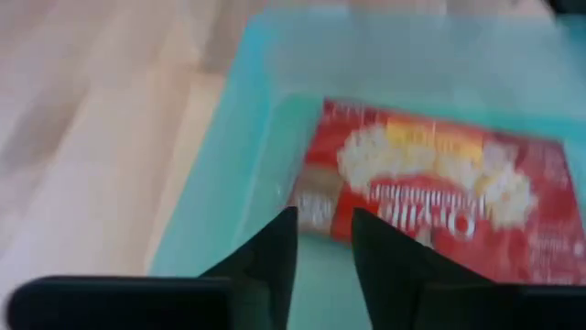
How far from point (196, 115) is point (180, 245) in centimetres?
10.5

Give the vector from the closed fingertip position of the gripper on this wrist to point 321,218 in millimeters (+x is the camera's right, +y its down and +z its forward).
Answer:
(6, 11, 70)

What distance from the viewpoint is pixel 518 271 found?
0.158 metres

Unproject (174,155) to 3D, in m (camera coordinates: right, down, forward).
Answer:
(-0.090, -0.009, 0.218)

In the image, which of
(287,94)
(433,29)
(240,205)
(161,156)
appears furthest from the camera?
(433,29)

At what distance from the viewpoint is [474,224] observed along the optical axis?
0.172m

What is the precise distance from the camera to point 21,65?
0.927ft

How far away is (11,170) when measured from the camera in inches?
8.68

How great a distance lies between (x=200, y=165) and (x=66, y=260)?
0.328 ft

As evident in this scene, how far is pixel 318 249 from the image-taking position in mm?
176

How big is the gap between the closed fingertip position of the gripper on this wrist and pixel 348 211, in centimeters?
7.4

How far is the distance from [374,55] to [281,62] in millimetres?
83

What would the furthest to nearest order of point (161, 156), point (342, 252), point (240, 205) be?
point (161, 156)
point (240, 205)
point (342, 252)

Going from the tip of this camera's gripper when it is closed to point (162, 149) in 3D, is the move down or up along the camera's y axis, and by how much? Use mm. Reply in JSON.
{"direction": "up", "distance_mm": 33}

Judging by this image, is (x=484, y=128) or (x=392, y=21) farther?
(x=392, y=21)

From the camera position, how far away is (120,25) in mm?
306

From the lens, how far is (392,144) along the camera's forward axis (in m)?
0.202

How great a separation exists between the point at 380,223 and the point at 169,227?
14.8 centimetres

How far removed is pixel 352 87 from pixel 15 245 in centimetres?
26.1

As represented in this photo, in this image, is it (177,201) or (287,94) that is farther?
(287,94)

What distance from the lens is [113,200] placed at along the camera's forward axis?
0.665 feet

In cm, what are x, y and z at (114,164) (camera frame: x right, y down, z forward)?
(-13.4, -0.3, 21.8)

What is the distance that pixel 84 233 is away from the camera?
7.55 inches

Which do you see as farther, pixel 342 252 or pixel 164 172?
pixel 164 172

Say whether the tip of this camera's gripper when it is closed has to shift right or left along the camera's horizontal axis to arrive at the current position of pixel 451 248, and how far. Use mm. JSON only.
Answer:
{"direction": "right", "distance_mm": 78}

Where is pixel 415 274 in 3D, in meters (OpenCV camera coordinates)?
(0.025, 0.022, 0.061)

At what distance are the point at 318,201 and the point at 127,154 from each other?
0.487ft
